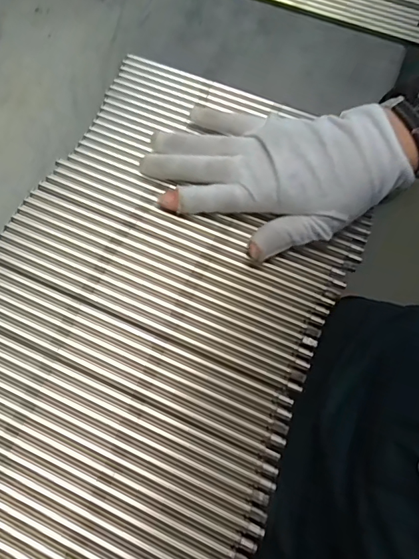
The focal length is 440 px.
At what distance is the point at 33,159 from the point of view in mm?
321

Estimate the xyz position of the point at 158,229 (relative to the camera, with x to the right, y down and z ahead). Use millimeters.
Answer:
(-40, -38, 318)

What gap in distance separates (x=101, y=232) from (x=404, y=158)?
0.204 m

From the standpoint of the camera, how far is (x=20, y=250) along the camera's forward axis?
29.2 centimetres

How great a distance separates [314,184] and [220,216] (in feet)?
0.222

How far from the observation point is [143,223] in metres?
0.316

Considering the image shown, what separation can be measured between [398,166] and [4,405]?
0.946 feet

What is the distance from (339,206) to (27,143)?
0.238 meters

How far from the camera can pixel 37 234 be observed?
0.298m

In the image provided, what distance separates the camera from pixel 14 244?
0.293m

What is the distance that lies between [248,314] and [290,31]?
0.268 meters

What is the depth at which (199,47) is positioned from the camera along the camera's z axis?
38.9cm

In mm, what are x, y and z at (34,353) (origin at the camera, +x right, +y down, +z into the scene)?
(-115, 47, 275)

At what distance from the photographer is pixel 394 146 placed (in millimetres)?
299

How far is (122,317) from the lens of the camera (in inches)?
11.63

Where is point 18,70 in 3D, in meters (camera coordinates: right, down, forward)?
(-0.170, -0.188, 0.344)

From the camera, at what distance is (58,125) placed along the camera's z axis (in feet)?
1.094

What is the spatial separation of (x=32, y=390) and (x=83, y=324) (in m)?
0.052
